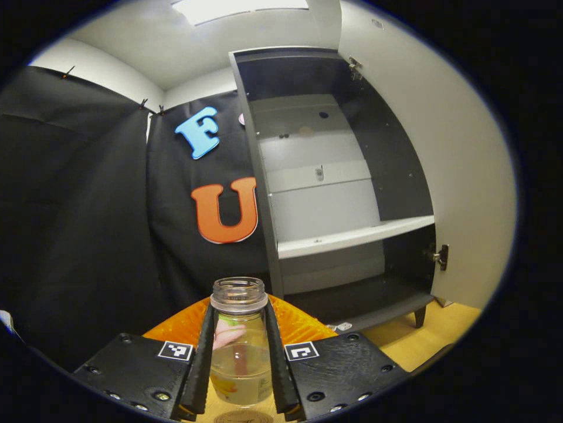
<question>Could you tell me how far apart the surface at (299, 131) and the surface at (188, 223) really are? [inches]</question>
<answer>24.5</answer>
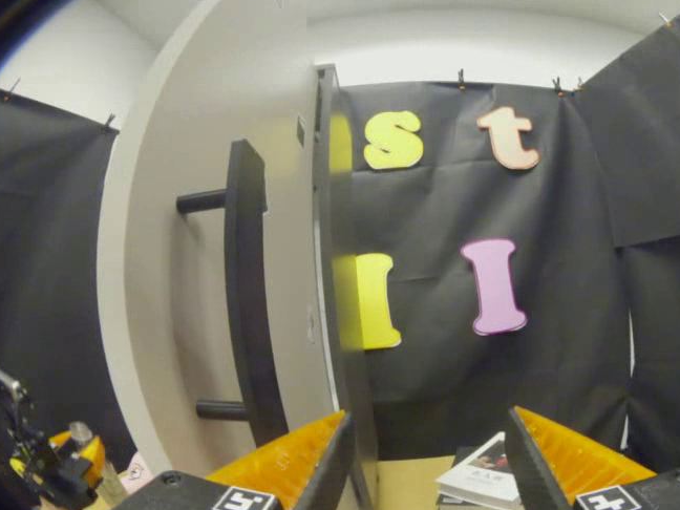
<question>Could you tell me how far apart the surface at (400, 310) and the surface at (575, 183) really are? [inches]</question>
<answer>27.9</answer>
